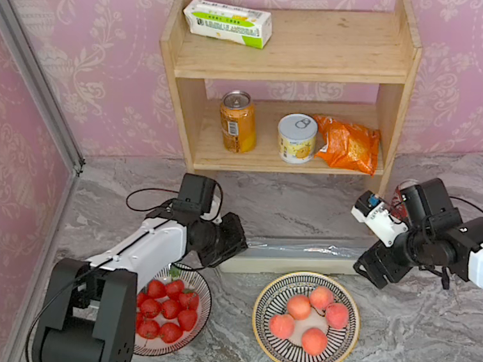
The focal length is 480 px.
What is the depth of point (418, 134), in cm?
120.0
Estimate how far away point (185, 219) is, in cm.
72.5
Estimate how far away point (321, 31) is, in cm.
83.3
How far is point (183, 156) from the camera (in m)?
0.910
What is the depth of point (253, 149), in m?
0.942
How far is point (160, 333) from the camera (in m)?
0.902
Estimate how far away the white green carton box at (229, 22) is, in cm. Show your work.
Actual size ~ 15.5 cm
Endpoints: (184, 13), (274, 31)
Apparent size = sqrt((274 - 184)**2 + (31 - 13)**2) = 92 px
Depth = focal length * actual size / apparent size = 480 * 15.5 / 92 = 80.9 cm
